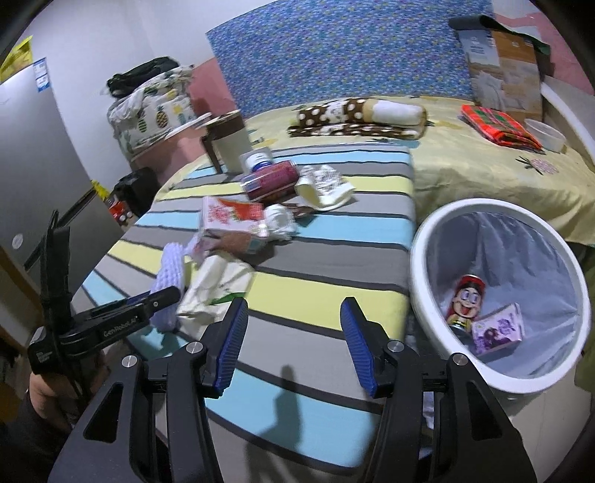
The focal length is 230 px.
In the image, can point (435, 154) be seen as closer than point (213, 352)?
No

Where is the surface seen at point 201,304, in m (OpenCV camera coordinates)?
(-0.078, 0.050, 0.185)

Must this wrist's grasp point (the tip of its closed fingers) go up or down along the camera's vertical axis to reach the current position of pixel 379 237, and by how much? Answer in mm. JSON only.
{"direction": "up", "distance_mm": 46}

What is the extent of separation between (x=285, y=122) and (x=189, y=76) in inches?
28.60

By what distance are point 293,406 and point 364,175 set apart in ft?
1.075

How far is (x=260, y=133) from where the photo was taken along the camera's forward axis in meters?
1.023

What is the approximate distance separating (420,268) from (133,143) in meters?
1.489

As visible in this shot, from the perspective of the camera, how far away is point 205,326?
0.187m

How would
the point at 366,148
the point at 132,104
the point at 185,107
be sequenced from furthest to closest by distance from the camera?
1. the point at 185,107
2. the point at 132,104
3. the point at 366,148

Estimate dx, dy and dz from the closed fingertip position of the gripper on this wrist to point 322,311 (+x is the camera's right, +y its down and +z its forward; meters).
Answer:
(0.026, 0.019, 0.061)

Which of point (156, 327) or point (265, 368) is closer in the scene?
point (265, 368)

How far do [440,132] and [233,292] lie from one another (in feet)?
2.658

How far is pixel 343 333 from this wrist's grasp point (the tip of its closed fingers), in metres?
0.066

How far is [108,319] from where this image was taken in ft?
0.396

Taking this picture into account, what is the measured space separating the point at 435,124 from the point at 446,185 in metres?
0.404

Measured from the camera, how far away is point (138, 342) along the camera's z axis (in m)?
0.210

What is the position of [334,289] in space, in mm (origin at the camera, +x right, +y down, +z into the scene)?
(39, 39, 204)

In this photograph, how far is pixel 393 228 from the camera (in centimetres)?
23.8

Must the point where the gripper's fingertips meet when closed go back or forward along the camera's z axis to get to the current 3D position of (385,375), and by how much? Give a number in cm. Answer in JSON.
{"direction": "back", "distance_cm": 6.4}

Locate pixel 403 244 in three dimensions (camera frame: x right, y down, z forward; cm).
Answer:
(11.7, -0.3, 21.8)

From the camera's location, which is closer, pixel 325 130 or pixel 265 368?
pixel 265 368

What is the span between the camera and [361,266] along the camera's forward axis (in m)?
0.214

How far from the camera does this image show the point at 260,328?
0.194 meters

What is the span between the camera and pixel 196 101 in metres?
1.471

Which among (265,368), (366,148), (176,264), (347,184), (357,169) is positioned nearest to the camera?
(265,368)

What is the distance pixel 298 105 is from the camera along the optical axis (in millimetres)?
1315

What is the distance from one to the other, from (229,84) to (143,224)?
1446 millimetres
